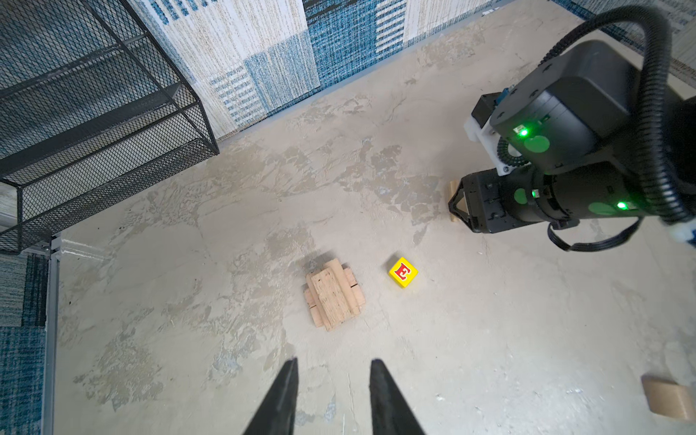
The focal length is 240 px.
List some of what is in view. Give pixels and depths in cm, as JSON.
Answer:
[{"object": "tower", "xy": [334, 297], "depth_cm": 29.7}]

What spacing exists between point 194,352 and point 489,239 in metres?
0.454

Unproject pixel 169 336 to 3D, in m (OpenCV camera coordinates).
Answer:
(-0.244, 0.176, 0.363)

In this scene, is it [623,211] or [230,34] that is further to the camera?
[230,34]

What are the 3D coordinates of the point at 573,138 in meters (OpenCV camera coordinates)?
(0.165, -0.046, 0.167)

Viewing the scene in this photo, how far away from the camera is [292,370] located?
3.31 inches

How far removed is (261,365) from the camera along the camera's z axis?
13.08 inches

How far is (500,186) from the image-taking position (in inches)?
10.62

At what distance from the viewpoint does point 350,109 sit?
48.7 centimetres

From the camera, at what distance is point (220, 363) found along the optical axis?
0.340m

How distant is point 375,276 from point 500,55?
490 mm

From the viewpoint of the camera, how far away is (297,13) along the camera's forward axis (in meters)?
0.414

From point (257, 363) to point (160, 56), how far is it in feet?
1.394

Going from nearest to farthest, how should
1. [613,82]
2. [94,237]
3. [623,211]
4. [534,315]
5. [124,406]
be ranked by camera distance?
[613,82] < [623,211] < [534,315] < [124,406] < [94,237]

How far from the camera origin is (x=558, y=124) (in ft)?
0.548

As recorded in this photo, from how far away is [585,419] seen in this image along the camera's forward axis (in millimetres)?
271

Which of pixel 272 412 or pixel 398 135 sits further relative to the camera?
pixel 398 135

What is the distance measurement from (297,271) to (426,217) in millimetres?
216
